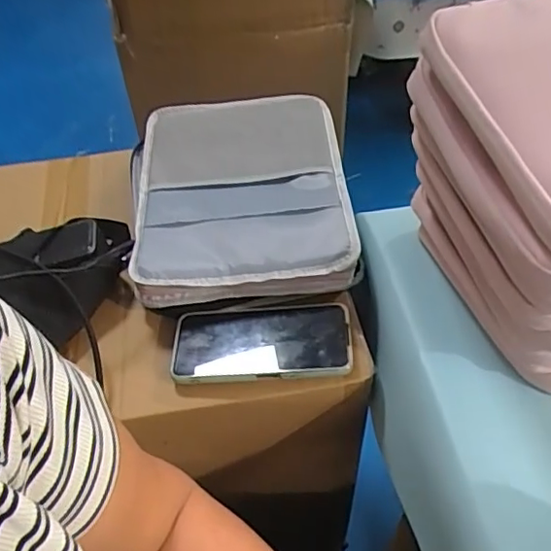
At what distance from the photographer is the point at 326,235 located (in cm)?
54.1

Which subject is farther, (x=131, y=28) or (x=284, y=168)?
(x=131, y=28)

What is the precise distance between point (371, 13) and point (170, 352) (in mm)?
1180

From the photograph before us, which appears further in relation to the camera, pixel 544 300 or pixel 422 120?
pixel 422 120

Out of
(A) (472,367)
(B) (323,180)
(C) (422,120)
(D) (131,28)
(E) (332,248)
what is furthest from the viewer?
(D) (131,28)

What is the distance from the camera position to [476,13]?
393 mm

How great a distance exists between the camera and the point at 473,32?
378 mm

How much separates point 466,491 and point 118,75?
5.682ft

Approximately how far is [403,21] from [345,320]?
1.20m

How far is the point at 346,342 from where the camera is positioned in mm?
495

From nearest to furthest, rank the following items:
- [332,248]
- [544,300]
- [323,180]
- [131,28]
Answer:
[544,300] < [332,248] < [323,180] < [131,28]

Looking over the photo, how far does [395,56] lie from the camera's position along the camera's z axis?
151.2cm

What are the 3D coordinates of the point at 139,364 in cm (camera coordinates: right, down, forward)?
(-12.7, 8.3, 52.1)

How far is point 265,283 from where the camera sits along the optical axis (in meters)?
0.52

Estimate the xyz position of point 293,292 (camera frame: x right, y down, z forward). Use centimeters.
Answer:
(1.8, 1.7, 53.4)

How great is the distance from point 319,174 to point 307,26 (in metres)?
0.79

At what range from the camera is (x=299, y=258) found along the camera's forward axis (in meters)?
0.53

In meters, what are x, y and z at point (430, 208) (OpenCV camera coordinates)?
(0.144, -0.062, 0.518)

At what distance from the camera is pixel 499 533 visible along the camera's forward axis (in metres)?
0.39

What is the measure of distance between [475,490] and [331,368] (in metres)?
0.14

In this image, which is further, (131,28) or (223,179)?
(131,28)

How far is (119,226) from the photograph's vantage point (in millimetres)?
614

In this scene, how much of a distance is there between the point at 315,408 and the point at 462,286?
6.82 inches
